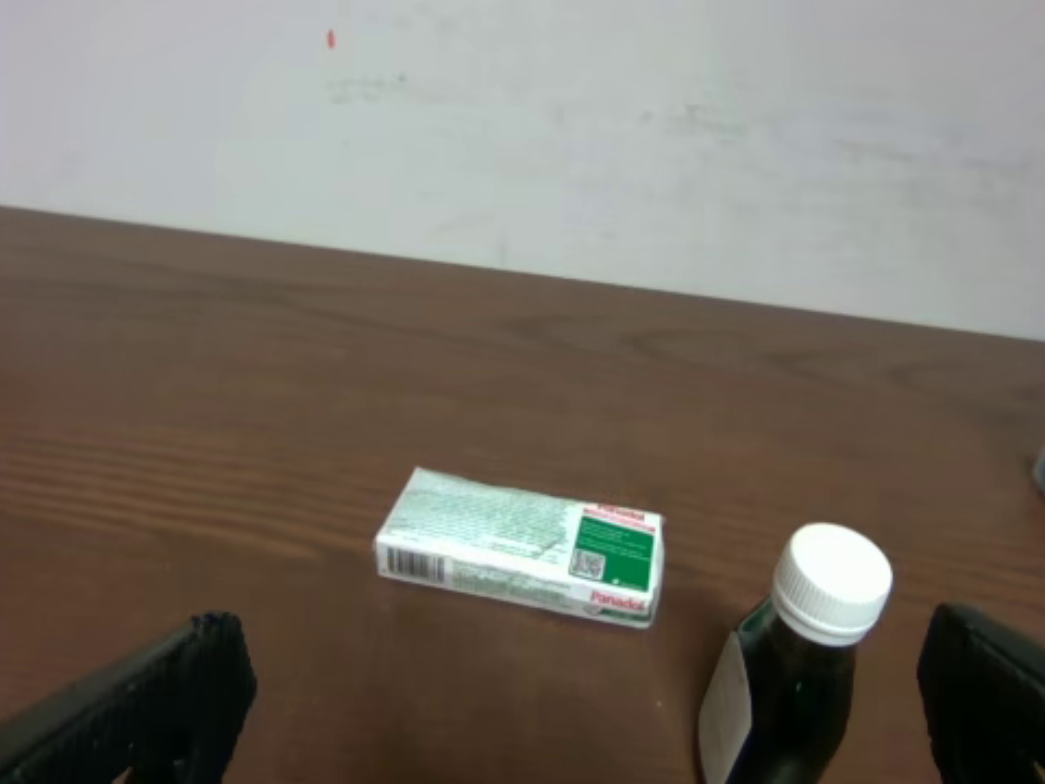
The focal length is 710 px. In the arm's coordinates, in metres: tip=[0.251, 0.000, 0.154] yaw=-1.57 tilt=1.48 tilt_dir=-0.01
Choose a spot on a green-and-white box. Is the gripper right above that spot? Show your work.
Green-and-white box: at (512, 545)
Spot straight below the gripper: below the image
Offset right in the image ≈ -0.005 m
Offset up in the image ≈ 0.161 m
Image right, in the arm's axes = (cos(yaw), sin(yaw)) = (cos(-1.57), sin(-1.57)) = (0.001, -1.000)
Image up, in the arm's axes = (-sin(yaw), cos(yaw)) = (1.000, 0.001)
Move = offset right * image right + offset up * image up = -0.005 * (0.001, -1.000) + 0.161 * (1.000, 0.001) = (0.161, 0.005) m
New position = tip + move = (0.251, 0.000) + (0.161, 0.005) = (0.412, 0.005) m
Length of the move = sqrt(0.161^2 + 0.005^2) = 0.161 m
Lined up (within 0.02 m)? 0.161 >= 0.02, so no
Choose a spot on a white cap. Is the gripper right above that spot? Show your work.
White cap: at (832, 584)
Spot straight below the gripper: below the image
Offset right in the image ≈ 0.081 m
Offset up in the image ≈ 0.074 m
Image right, in the arm's axes = (cos(yaw), sin(yaw)) = (cos(-1.57), sin(-1.57)) = (0.001, -1.000)
Image up, in the arm's axes = (-sin(yaw), cos(yaw)) = (1.000, 0.001)
Move = offset right * image right + offset up * image up = 0.081 * (0.001, -1.000) + 0.074 * (1.000, 0.001) = (0.074, -0.081) m
New position = tip + move = (0.251, 0.000) + (0.074, -0.081) = (0.325, -0.081) m
Length of the move = sqrt(0.074^2 + (-0.081)^2) = 0.110 m
Lined up (within 0.02 m)? 0.110 >= 0.02, so no
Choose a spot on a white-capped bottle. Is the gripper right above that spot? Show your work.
White-capped bottle: at (773, 711)
Spot straight below the gripper: below the image
Offset right in the image ≈ 0.076 m
Offset up in the image ≈ 0.066 m
Image right, in the arm's axes = (cos(yaw), sin(yaw)) = (cos(-1.57), sin(-1.57)) = (0.001, -1.000)
Image up, in the arm's axes = (-sin(yaw), cos(yaw)) = (1.000, 0.001)
Move = offset right * image right + offset up * image up = 0.076 * (0.001, -1.000) + 0.066 * (1.000, 0.001) = (0.066, -0.076) m
New position = tip + move = (0.251, 0.000) + (0.066, -0.076) = (0.317, -0.076) m
Length of the move = sqrt(0.066^2 + (-0.076)^2) = 0.101 m
Lined up (within 0.02 m)? 0.101 >= 0.02, so no
